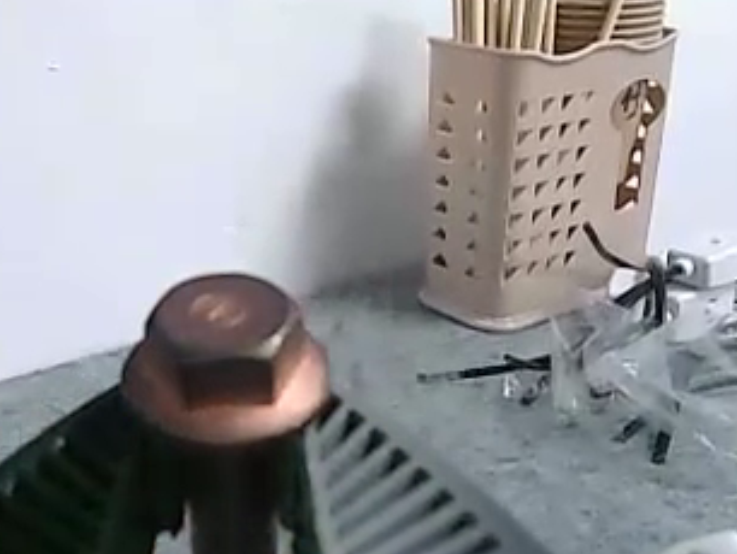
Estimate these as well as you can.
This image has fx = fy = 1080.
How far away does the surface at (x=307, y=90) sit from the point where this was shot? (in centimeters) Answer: ~64.7 cm
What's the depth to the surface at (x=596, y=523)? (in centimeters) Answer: ~44.5 cm
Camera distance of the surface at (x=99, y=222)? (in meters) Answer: ~0.563 m
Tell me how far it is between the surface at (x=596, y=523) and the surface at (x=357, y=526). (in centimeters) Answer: ~36.0 cm
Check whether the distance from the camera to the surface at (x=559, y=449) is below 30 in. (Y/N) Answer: Y
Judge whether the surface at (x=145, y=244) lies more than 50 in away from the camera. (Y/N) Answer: N
